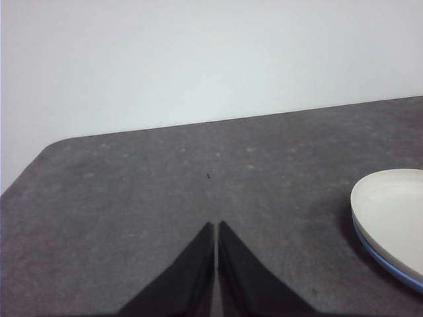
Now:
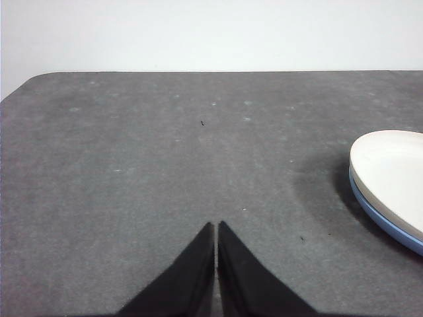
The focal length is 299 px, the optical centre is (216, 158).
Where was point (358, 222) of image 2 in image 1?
[368, 267]
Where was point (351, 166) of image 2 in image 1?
[353, 212]
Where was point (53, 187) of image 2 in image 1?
[73, 259]
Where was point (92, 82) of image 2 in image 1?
[103, 144]
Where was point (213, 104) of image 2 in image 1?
[217, 154]
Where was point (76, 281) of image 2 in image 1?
out of view
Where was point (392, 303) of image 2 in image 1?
out of view
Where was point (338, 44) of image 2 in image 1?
[330, 83]
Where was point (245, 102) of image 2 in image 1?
[248, 149]
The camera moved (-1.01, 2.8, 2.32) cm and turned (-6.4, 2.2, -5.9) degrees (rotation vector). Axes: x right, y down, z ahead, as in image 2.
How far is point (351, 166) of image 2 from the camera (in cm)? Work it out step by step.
Match in image 1: (353, 212)
Lens distortion: small
Corrected for the turn = (353, 212) rotated by (6.4, -2.2, 5.9) degrees = (333, 190)
Shift in y = 190 - 166 = 24 px
Pixels from centre = 190 - 158 = 32 px
Depth = (focal length * move down - pixels from centre * move ahead) / shift = (299 * 2.8 - 32 * 2.32) / 24 = (837.2 - 74.24) / 24 = 762.96 / 24 = 31.8 cm
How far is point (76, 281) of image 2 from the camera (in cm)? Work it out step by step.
Match in image 1: out of view, so can't triangulate
Estimated depth ~ 24.0 cm
